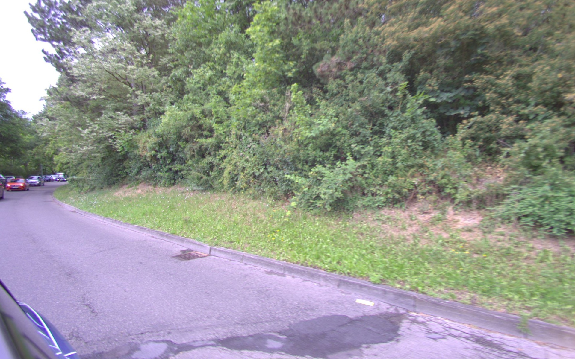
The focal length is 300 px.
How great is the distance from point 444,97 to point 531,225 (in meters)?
3.64

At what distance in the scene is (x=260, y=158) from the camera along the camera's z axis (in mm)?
8536

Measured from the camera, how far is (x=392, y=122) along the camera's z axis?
255 inches

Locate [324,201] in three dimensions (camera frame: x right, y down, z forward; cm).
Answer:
(90, 49, 647)

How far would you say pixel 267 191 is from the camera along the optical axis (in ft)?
25.9

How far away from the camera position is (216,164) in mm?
10643

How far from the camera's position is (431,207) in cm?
537

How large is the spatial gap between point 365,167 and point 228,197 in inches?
164

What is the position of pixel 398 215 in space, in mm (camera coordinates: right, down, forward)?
(2067, 655, 5370)

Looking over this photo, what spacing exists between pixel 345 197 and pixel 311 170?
41.5 inches

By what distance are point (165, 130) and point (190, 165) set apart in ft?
9.67

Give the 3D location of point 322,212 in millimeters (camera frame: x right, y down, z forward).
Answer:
(814, 683, 6229)

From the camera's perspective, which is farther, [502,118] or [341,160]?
[341,160]

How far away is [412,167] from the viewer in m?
6.02

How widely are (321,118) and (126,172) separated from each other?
53.0 ft

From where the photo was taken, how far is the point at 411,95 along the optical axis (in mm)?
6147

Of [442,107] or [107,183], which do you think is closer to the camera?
[442,107]

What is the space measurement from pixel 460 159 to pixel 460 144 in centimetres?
36

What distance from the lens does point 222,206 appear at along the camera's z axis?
8011 mm

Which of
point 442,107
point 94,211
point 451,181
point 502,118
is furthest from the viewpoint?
point 94,211

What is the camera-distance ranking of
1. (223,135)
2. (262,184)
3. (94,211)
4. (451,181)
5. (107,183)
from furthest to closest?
(107,183) > (94,211) > (223,135) > (262,184) > (451,181)

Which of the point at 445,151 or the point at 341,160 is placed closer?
the point at 445,151

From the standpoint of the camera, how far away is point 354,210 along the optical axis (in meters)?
6.02
